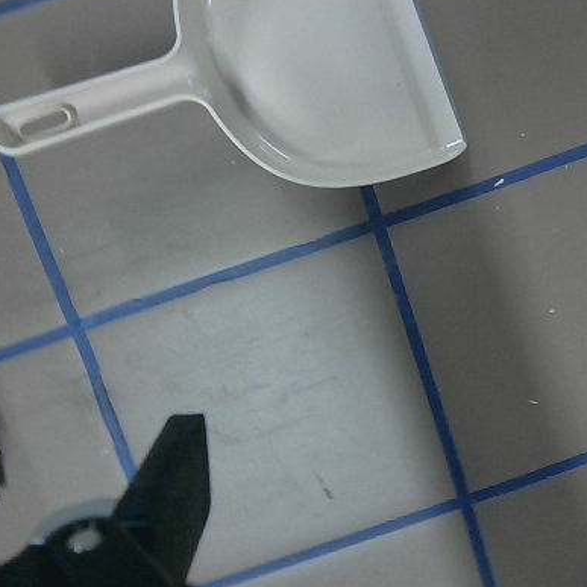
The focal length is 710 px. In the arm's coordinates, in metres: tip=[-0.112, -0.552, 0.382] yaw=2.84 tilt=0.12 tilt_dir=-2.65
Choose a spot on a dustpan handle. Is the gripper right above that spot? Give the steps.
Dustpan handle: at (21, 128)
Spot straight below the gripper: (354, 241)
Error right in the image ~ -0.202 m
Error up in the image ~ 0.083 m
Image right, in the arm's axes = (cos(yaw), sin(yaw)) = (cos(2.84), sin(2.84)) = (-0.955, 0.297)
Image up, in the arm's axes = (-sin(yaw), cos(yaw)) = (-0.297, -0.955)
Move = error right * image right + error up * image up = -0.202 * (-0.955, 0.297) + 0.083 * (-0.297, -0.955) = (0.168, -0.139) m
Target = tip + move = (-0.112, -0.552) + (0.168, -0.139) = (0.056, -0.691) m
Length of the move = sqrt(0.168**2 + (-0.139)**2) = 0.218 m
Lined up (within 0.02 m)? 0.218 >= 0.02, so no
